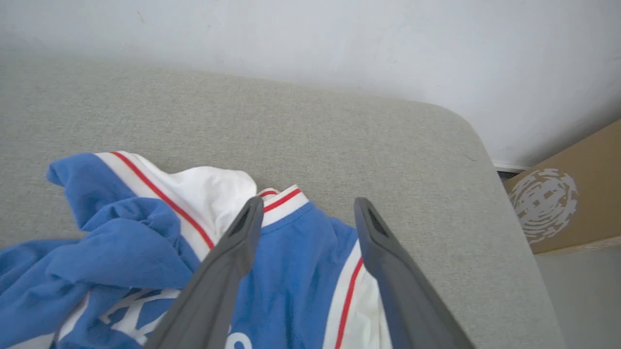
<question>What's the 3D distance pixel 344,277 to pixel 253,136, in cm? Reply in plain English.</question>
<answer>Straight line: 18 cm.</answer>
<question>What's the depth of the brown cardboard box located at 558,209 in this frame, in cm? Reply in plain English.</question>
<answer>Maybe 57 cm.</answer>
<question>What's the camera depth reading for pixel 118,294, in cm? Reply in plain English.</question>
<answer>It's roughly 15 cm from the lens.</answer>
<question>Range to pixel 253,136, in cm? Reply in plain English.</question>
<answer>It's about 28 cm away.</answer>
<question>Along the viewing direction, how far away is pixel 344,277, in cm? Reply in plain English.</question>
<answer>Maybe 20 cm.</answer>
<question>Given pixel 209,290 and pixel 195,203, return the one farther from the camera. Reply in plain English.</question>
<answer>Pixel 195,203, I'd say.</answer>
